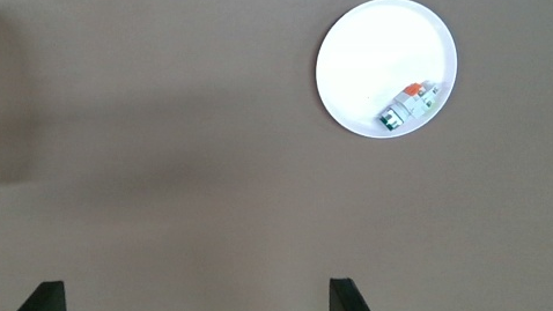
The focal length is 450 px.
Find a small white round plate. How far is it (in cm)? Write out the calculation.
Position in the image: (390, 43)
Edges: (335, 119), (438, 17)
Size in pixels = sqrt((438 - 335)^2 + (119 - 17)^2) = 145 px
Physical size: about 18.6 cm
Distance = focal length * physical size / size in pixels = 450 * 18.6 / 145 = 57.7 cm
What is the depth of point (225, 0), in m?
0.591
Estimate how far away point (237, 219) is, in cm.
66.0
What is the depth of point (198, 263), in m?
0.678
